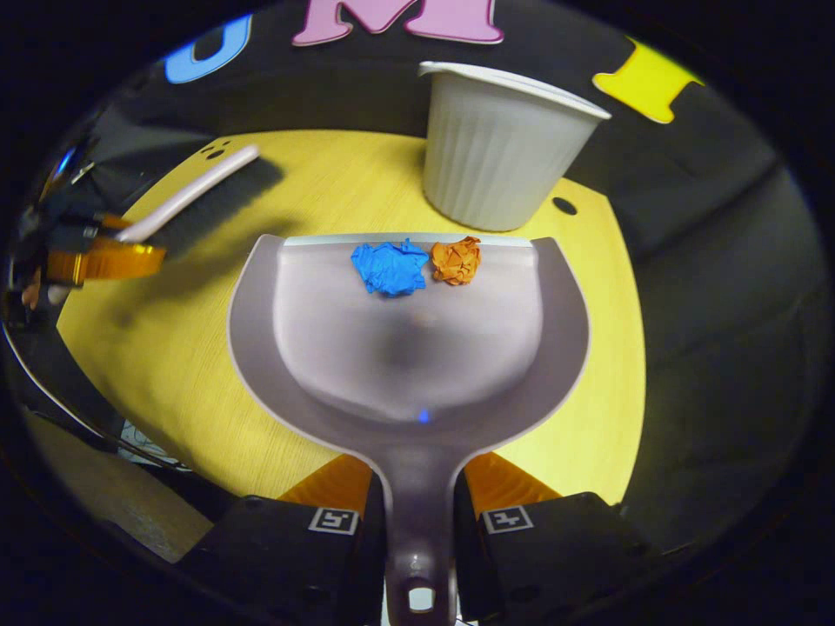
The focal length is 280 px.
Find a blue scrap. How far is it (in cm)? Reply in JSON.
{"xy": [389, 263], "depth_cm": 17.2}
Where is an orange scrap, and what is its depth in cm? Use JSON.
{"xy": [454, 257], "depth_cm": 17.3}
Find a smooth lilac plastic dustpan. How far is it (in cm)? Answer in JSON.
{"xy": [416, 376], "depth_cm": 16.7}
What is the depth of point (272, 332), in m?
0.17
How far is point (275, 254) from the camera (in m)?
0.18
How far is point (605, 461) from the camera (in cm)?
19.9
